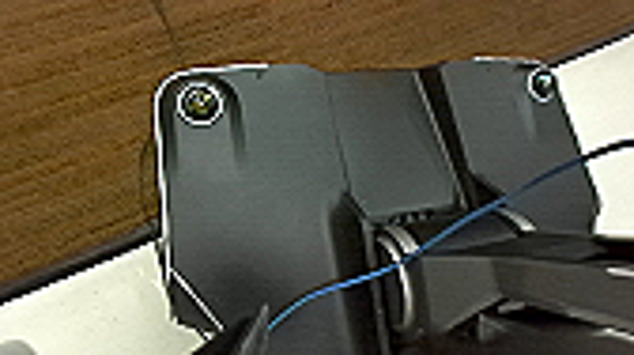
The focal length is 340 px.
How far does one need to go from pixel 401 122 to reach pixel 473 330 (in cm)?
32.0

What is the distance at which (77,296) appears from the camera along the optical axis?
2.055 feet

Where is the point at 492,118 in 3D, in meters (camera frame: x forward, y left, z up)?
(0.541, -0.278, 0.093)

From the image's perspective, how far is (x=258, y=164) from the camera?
0.432 m

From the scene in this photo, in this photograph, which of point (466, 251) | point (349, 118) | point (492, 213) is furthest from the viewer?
point (349, 118)

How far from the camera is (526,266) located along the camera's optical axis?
0.251 metres

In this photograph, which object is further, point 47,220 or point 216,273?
point 47,220

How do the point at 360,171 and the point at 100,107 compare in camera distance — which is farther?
the point at 100,107

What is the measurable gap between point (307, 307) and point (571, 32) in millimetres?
1148

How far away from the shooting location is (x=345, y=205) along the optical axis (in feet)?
1.444

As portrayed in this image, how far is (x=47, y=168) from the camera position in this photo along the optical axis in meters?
0.632

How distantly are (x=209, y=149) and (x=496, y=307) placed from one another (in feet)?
1.134

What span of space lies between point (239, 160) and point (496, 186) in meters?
0.375

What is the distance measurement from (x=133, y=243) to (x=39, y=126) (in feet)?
0.903

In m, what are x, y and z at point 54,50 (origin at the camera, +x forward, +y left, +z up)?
(0.656, 0.503, 0.243)

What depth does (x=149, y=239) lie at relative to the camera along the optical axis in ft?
2.202

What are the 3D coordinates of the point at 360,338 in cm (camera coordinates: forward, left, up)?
(39.5, -5.1, -18.6)

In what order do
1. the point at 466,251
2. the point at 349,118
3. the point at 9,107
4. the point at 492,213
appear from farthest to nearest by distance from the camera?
the point at 9,107, the point at 349,118, the point at 492,213, the point at 466,251

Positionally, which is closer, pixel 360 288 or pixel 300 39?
pixel 360 288

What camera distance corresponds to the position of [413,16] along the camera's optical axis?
0.867 metres

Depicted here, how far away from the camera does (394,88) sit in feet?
1.802

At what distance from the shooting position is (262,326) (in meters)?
0.113

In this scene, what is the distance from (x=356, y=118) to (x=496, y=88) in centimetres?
24.3
